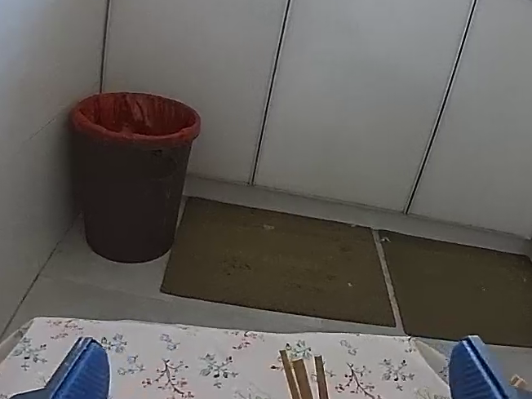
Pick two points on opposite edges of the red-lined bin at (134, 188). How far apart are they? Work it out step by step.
Actual size ~ 35.9 cm
Edges: (102, 257), (141, 93)
Apparent size = sqrt((141 - 102)**2 + (257 - 93)**2) = 169 px
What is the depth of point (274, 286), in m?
1.042
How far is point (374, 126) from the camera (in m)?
1.132
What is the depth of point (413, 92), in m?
1.084
